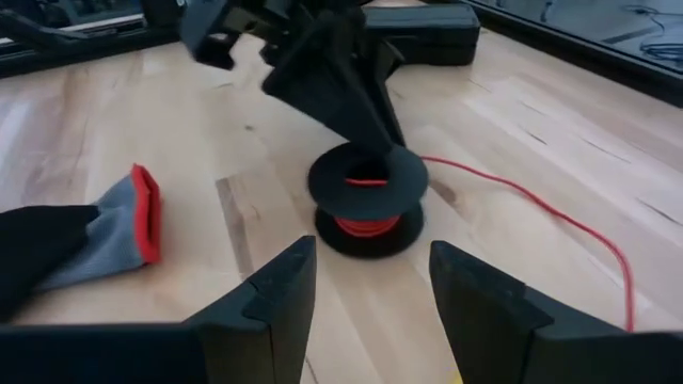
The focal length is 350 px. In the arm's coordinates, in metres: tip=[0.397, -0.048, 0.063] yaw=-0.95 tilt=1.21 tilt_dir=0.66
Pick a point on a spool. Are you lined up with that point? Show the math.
Spool: pixel (347, 202)
Going straight down, the gripper lands at: (383, 349)
Offset right in the image ≈ -0.012 m
Offset up in the image ≈ 0.062 m
Image right, in the arm's axes = (cos(yaw), sin(yaw)) = (cos(-0.95), sin(-0.95)) = (0.582, -0.813)
Image up, in the arm's axes = (-sin(yaw), cos(yaw)) = (0.813, 0.582)
Move = offset right × image right + offset up × image up = -0.012 × (0.582, -0.813) + 0.062 × (0.813, 0.582) = (0.043, 0.046) m
Target = tip + move = (0.397, -0.048) + (0.043, 0.046) = (0.440, -0.002) m
Distance to move = √(0.043² + 0.046²) = 0.063 m
Lined up (within 0.02 m)? 0.063 ≥ 0.02, so no
